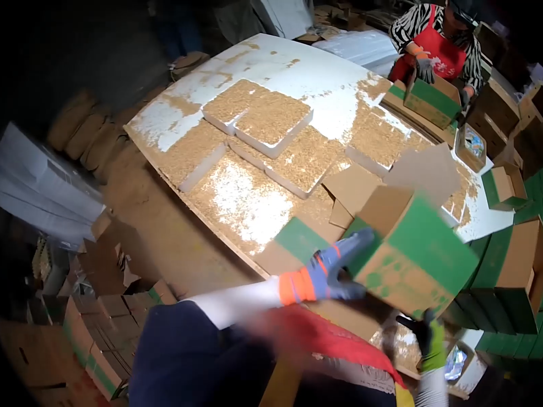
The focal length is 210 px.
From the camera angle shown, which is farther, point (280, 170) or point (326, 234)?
point (280, 170)

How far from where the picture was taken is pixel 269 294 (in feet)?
1.086

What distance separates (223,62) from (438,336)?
1.575 metres

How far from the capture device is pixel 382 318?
515 mm

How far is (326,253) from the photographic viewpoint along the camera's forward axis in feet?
1.108

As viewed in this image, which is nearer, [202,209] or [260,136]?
[260,136]

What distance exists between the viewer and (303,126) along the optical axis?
68.6cm

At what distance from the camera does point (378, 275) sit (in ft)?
0.964

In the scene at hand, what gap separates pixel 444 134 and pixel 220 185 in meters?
1.034

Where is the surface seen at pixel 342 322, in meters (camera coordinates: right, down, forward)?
(0.199, 0.343, 0.503)

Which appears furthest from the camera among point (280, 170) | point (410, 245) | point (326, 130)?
point (326, 130)

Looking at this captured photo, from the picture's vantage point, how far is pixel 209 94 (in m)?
0.936

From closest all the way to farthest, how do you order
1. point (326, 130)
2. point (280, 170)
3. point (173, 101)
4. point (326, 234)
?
point (326, 234) → point (280, 170) → point (326, 130) → point (173, 101)

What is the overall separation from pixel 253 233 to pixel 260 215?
0.220 feet

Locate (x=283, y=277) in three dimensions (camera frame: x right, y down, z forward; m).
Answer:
(0.020, 0.131, 0.352)

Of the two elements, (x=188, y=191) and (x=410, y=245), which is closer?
(x=410, y=245)

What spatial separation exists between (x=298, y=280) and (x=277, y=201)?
0.389m

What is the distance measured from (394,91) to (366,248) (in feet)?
3.042

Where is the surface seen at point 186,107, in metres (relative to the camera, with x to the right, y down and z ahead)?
(-0.441, -0.486, 0.913)

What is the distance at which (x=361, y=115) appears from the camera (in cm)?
81.6

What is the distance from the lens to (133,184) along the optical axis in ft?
5.347

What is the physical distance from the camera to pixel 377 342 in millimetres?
500

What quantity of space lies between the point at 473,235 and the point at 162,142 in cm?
146.6
